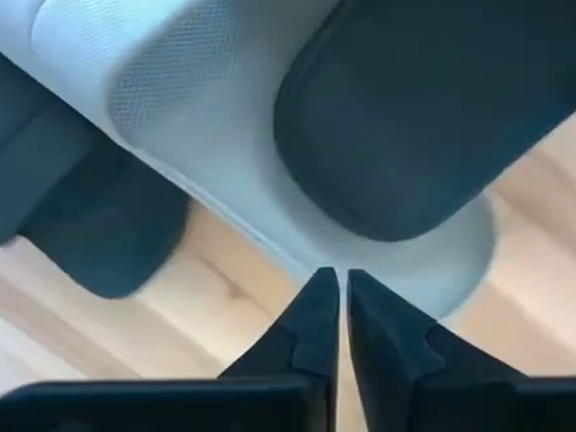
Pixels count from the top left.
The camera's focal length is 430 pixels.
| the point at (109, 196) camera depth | 220 mm |
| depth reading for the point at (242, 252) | 223 mm |
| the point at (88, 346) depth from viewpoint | 262 mm |
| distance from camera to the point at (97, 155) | 208 mm |
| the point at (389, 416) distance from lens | 70 mm |
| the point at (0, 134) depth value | 201 mm |
